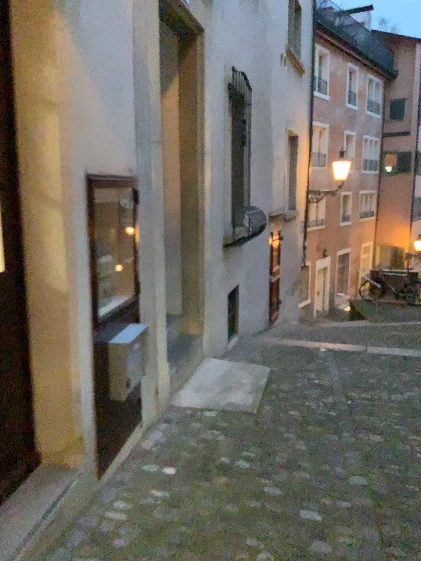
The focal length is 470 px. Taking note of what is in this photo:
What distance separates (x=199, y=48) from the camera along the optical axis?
4.24 m

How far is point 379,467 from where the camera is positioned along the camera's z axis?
2.78m

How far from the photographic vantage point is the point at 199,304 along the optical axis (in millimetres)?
4742

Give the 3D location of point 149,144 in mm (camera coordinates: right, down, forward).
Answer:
(-374, -803, 2918)

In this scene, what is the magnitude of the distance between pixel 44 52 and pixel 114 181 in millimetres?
678

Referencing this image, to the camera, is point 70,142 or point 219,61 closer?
point 70,142

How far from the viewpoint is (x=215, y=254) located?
16.0 feet

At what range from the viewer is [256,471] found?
8.57 ft

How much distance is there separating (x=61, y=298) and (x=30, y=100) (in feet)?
2.64

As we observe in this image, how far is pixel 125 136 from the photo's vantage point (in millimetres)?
2492

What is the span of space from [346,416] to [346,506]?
1.25 meters

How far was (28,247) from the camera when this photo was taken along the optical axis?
1943mm

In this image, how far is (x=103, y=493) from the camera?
2.31 m

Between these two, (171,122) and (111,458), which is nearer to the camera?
(111,458)

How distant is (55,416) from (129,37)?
191 cm

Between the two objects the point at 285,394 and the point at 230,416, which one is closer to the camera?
the point at 230,416

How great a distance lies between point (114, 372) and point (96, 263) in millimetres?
570

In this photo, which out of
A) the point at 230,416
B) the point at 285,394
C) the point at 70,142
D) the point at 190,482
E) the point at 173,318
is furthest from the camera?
the point at 173,318

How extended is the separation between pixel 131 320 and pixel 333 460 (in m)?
1.46

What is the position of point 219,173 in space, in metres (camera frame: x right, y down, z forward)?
(0.10, -1.04, 4.82)

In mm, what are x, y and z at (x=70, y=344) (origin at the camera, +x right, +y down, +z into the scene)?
(-609, 305, 2061)

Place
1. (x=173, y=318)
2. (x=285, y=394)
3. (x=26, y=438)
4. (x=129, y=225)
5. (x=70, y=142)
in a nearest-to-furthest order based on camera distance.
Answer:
(x=70, y=142)
(x=26, y=438)
(x=129, y=225)
(x=285, y=394)
(x=173, y=318)

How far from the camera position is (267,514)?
2189 mm
